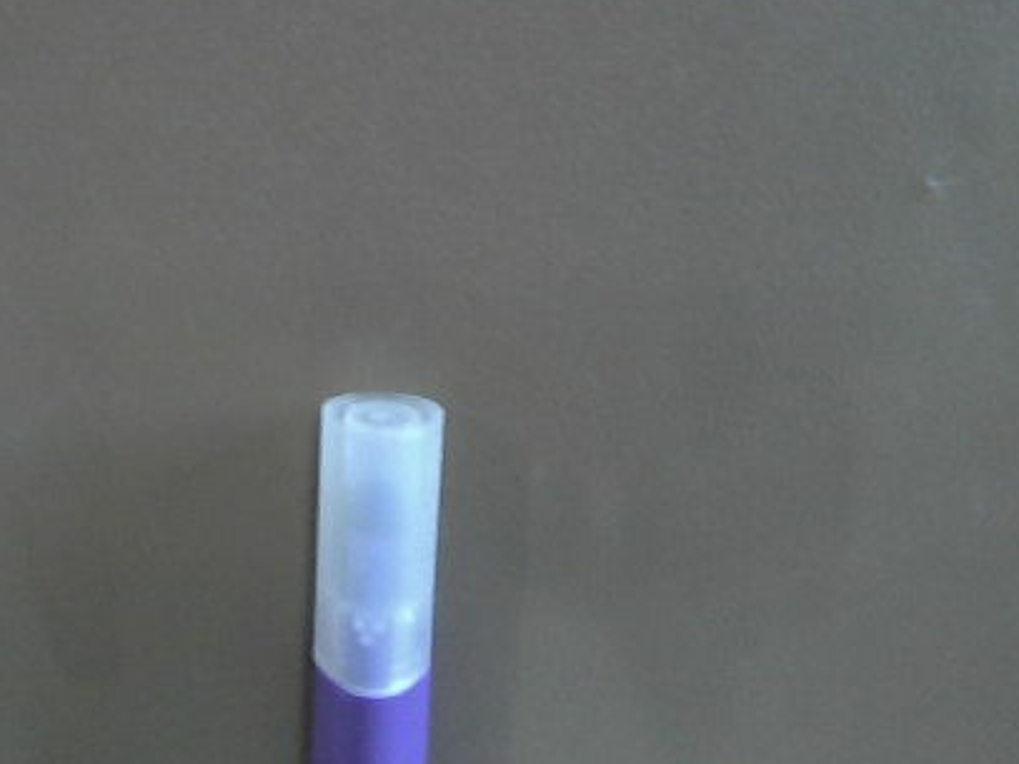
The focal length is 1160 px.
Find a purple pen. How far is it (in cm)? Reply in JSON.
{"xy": [381, 439], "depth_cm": 15.0}
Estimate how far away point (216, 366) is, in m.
0.15
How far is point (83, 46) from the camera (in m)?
0.14
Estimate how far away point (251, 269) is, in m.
0.15
